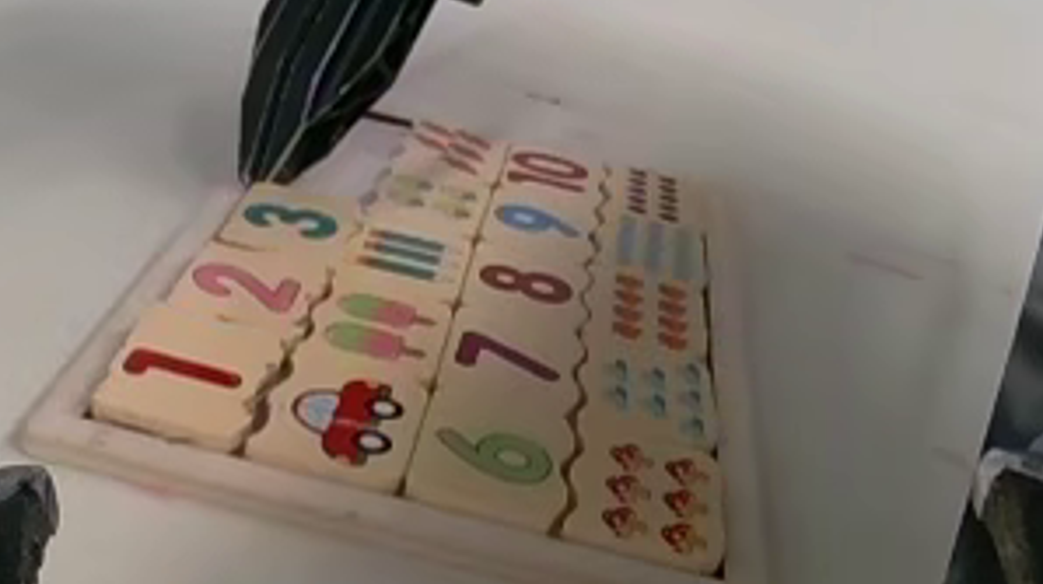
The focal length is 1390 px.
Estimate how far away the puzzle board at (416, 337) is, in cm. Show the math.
True size: about 12.6 cm
Opposite edges: (146, 270), (750, 421)
Apparent size = sqrt((750 - 146)^2 + (421 - 270)^2) = 623 px
Depth = focal length * true size / apparent size = 1390 * 12.6 / 623 = 28.1 cm
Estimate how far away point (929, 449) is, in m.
0.290
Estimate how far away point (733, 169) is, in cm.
41.4
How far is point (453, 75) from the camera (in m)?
0.438
